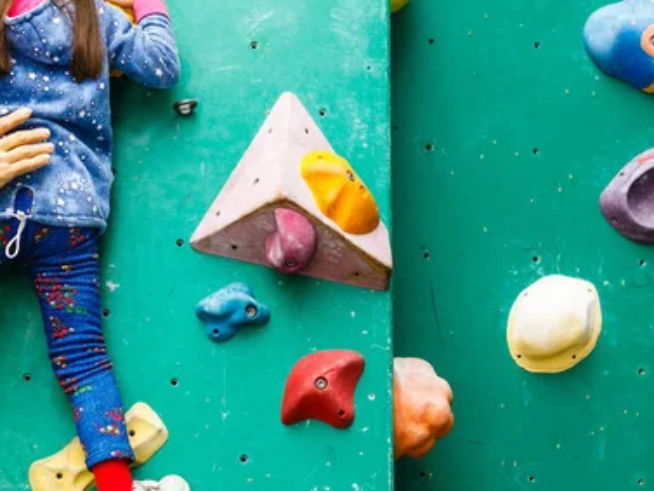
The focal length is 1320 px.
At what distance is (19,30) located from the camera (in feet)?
7.89

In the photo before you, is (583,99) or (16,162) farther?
(583,99)

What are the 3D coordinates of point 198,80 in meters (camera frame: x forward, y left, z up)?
(2.74, 0.27, 0.34)

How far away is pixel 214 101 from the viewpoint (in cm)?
273

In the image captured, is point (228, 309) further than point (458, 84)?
No

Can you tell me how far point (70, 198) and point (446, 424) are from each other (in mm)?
935

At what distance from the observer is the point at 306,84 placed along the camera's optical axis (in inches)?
108

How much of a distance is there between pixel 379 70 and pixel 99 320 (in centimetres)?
78

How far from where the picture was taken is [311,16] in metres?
2.79

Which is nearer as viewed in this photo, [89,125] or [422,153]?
[89,125]

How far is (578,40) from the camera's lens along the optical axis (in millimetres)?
3145

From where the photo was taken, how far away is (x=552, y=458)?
307cm

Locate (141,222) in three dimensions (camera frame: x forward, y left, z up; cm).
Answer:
(267, 38, 5)

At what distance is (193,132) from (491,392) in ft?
3.10

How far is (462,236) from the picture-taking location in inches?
123

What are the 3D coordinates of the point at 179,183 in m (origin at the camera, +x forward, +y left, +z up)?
(2.69, 0.30, 0.13)

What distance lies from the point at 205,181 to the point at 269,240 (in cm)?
20

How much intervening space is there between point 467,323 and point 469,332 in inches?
0.8

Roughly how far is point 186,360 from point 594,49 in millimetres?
1233

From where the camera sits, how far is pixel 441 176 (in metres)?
3.13

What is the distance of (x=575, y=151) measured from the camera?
123 inches
